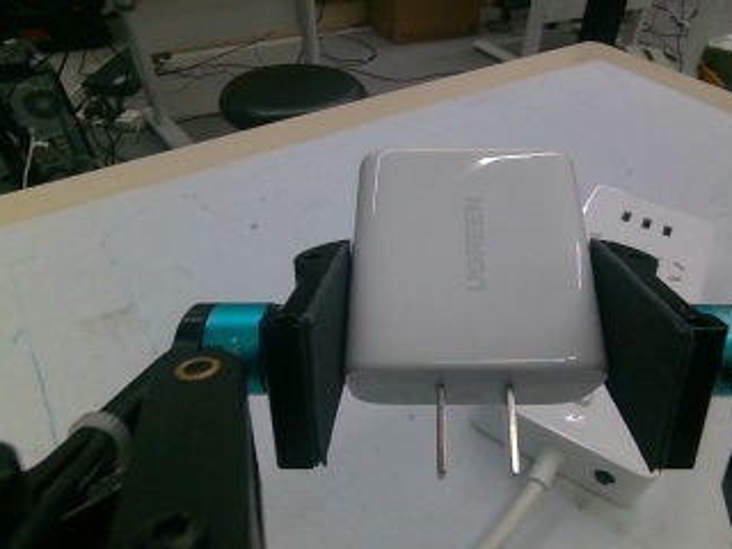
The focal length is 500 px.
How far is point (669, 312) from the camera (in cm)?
7.4
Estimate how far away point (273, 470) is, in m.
0.23
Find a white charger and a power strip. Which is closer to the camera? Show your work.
White charger: pixel (474, 325), depth ≈ 9.1 cm
Power strip: pixel (582, 428), depth ≈ 22.3 cm
Comparison: 9.1 < 22.3
Answer: white charger
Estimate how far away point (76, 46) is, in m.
2.19
